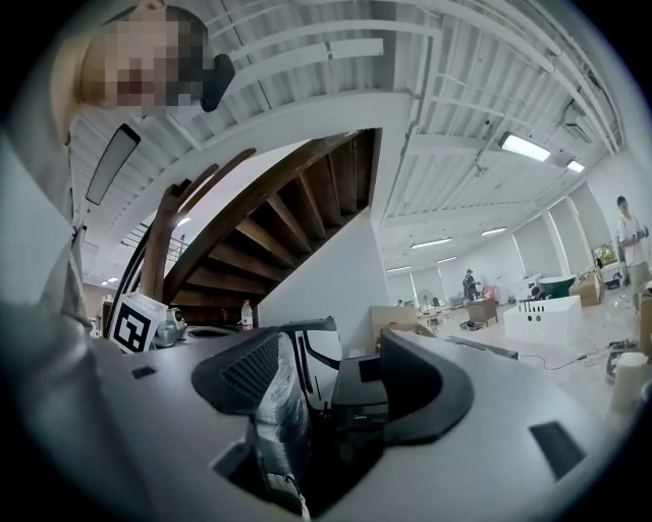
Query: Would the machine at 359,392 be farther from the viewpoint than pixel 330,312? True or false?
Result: false
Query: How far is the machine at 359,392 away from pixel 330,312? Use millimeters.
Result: Around 1405 millimeters, point to point.
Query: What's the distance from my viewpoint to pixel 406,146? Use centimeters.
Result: That's 104.2 centimeters.
